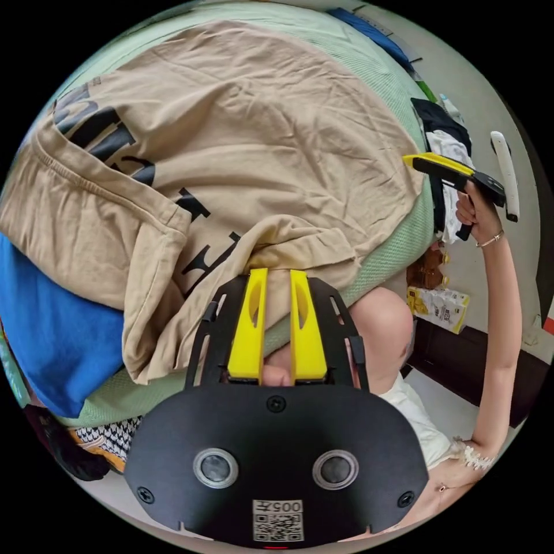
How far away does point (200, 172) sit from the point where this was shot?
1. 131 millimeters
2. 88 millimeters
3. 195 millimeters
1.

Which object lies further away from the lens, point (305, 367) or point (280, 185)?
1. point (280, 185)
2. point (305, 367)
1.

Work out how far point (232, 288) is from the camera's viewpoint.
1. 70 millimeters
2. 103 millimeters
2.

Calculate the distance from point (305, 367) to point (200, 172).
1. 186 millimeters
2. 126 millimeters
1.

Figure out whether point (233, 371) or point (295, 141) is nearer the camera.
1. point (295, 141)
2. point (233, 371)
2.

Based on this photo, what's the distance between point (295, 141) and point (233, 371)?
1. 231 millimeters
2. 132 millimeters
1.

